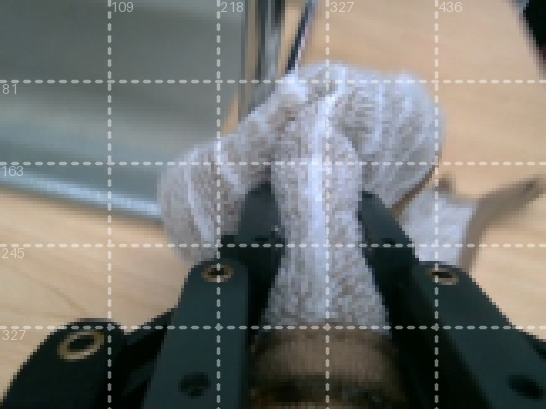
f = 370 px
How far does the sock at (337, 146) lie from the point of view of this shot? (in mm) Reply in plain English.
In this image, the depth of the sock at (337, 146) is roughly 119 mm.
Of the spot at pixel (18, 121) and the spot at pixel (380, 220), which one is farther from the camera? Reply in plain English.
Between the spot at pixel (380, 220) and the spot at pixel (18, 121), the greater distance from the camera belongs to the spot at pixel (18, 121).
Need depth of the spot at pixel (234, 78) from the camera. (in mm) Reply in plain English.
In camera coordinates, the spot at pixel (234, 78) has a depth of 241 mm.
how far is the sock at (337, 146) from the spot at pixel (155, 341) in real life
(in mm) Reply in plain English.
The segment joining the spot at pixel (155, 341) and the sock at (337, 146) has a length of 78 mm.
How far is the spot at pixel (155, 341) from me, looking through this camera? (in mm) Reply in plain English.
As far as I can tell, the spot at pixel (155, 341) is 70 mm from the camera.
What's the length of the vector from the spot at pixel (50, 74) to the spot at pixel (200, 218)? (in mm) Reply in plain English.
Straight-line distance, the spot at pixel (50, 74) to the spot at pixel (200, 218): 171 mm.
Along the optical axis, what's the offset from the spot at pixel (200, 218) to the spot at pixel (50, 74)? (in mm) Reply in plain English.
How much farther the spot at pixel (50, 74) is than the spot at pixel (200, 218) from the camera: 102 mm.
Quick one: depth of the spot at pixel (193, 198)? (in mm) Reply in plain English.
The range from the camera to the spot at pixel (193, 198) is 125 mm.
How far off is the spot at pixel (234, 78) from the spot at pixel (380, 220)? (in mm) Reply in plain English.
The distance separating the spot at pixel (380, 220) and the spot at pixel (234, 78) is roughly 180 mm.
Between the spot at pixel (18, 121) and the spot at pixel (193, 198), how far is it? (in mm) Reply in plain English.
The spot at pixel (193, 198) and the spot at pixel (18, 121) are 133 mm apart.
